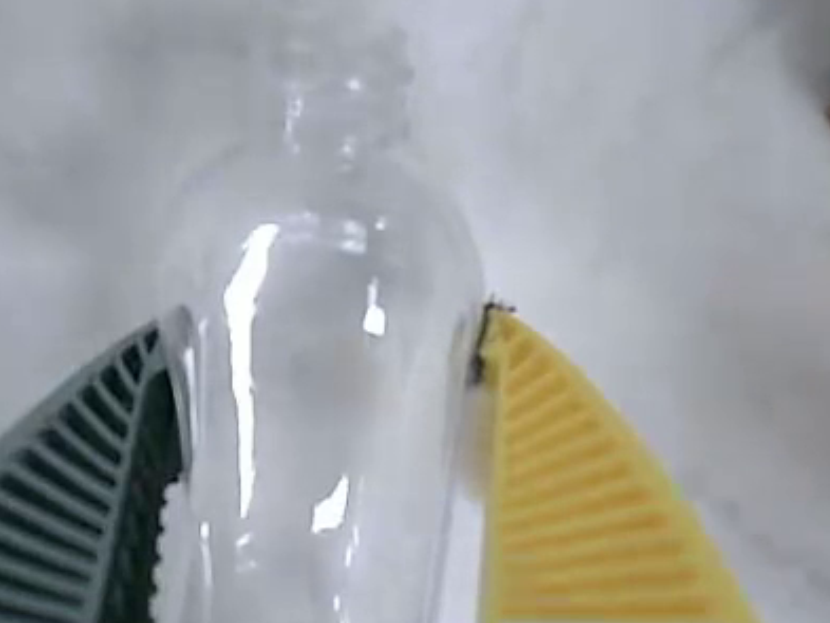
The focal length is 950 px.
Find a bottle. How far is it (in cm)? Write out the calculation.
Location: (296, 376)
Opposite edges: (191, 368), (467, 368)
Apparent size = 467 - 191 = 276 px
Physical size ~ 3.6 cm
Distance = focal length * physical size / apparent size = 950 * 3.6 / 276 = 12.4 cm
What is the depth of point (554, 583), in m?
0.085
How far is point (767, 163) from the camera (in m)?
0.123
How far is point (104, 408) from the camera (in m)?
0.108
